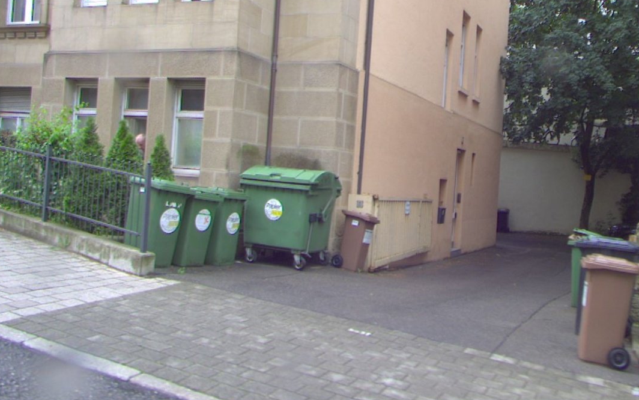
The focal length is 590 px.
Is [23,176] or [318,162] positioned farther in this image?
[23,176]

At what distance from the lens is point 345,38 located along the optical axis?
9788mm

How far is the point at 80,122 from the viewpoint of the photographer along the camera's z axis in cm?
936

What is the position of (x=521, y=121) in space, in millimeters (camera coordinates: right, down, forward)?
(8920, -3313, 25060)

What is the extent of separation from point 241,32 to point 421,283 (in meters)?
4.77

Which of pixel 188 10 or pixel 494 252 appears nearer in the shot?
pixel 188 10

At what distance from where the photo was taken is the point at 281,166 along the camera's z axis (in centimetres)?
1013

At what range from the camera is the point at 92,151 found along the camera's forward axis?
8.31m

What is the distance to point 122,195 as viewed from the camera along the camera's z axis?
320 inches

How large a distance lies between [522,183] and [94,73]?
2100 cm

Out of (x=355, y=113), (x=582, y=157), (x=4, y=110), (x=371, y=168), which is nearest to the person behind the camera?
(x=355, y=113)

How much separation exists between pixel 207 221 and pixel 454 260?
8862mm

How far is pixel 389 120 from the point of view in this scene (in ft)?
37.5

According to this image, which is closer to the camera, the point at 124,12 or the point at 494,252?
the point at 124,12

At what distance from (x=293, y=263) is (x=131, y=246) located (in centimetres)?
273

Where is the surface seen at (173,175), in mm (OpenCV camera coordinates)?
(-2030, -344, 8869)

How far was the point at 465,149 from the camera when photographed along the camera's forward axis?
16054mm

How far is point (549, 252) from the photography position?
756 inches

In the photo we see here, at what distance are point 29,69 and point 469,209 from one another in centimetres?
1120

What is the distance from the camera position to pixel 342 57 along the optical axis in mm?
9720

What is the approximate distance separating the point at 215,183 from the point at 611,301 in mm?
6268

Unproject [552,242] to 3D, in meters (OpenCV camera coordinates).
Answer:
(9.44, 1.67, 23.00)

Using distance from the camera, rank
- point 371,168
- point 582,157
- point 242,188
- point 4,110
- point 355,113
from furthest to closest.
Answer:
point 582,157
point 4,110
point 371,168
point 355,113
point 242,188
